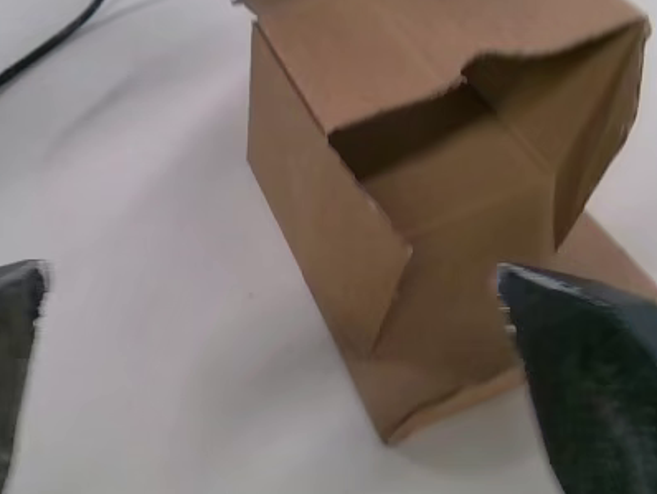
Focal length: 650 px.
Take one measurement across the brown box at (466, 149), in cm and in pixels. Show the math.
True size ≈ 11.2 cm
Opposite edges: (286, 236), (640, 66)
Size in the image = √((640 - 286)² + (236 - 66)²) = 393 px
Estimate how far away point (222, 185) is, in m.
0.250
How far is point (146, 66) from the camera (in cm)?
30.3
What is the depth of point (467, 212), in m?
0.213
